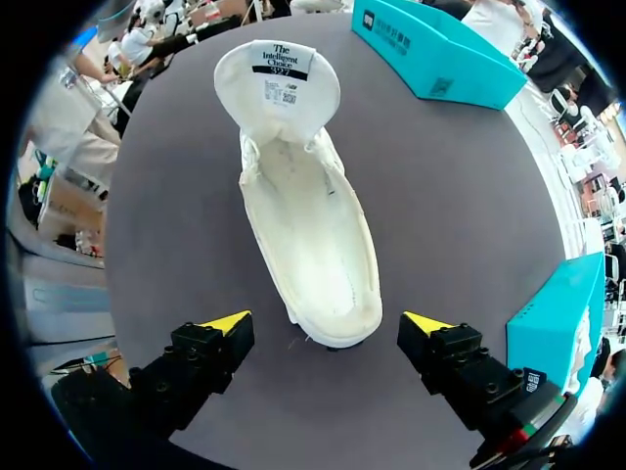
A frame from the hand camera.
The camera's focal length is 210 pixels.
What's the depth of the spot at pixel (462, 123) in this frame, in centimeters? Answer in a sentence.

Looking through the camera, the spot at pixel (462, 123) is about 27.6 centimeters away.

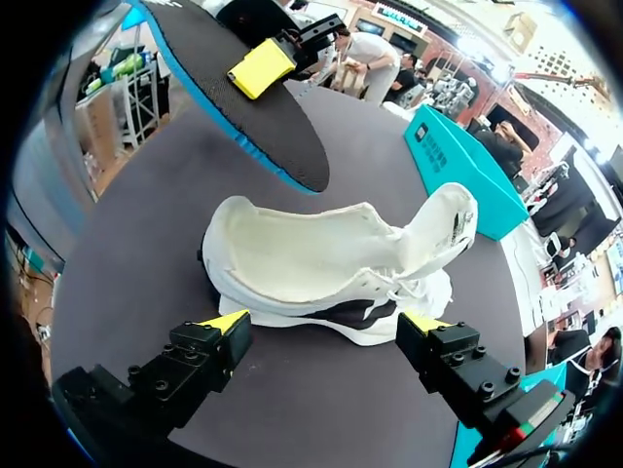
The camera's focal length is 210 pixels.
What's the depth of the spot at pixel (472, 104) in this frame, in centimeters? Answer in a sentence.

Looking through the camera, the spot at pixel (472, 104) is about 318.5 centimeters away.

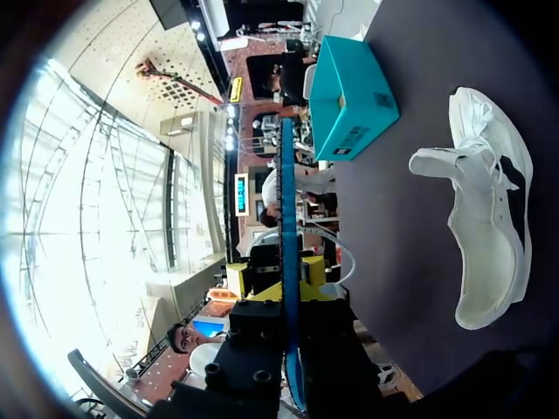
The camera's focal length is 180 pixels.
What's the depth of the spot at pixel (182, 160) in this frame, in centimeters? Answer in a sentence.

Looking through the camera, the spot at pixel (182, 160) is about 560.1 centimeters away.

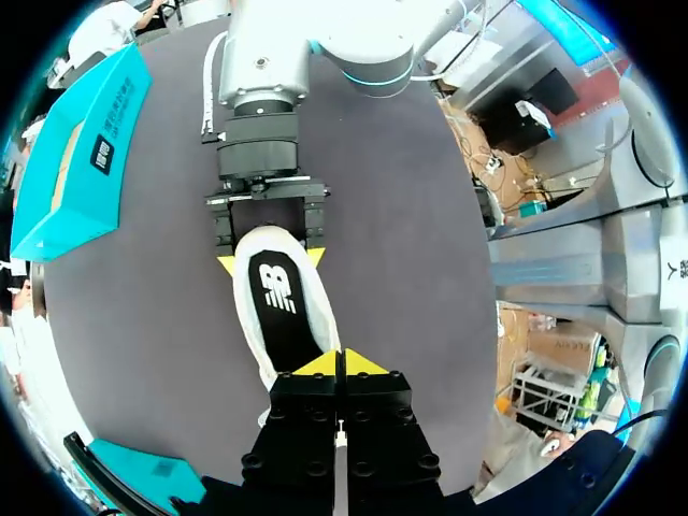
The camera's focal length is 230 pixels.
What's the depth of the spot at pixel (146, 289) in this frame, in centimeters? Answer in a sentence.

Looking through the camera, the spot at pixel (146, 289) is about 23.4 centimeters away.

